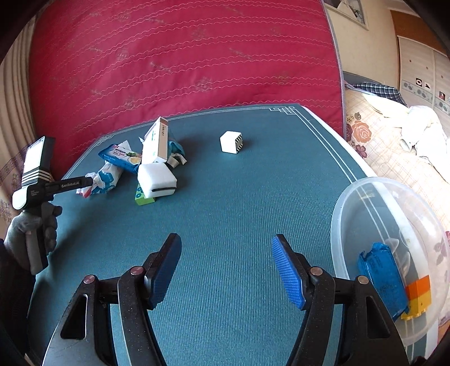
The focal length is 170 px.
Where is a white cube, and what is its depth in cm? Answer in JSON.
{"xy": [231, 142], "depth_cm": 30.0}
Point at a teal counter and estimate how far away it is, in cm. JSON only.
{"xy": [225, 211], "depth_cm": 22.1}
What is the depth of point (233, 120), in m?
0.431
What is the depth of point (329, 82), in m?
0.554
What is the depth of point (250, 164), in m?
0.286
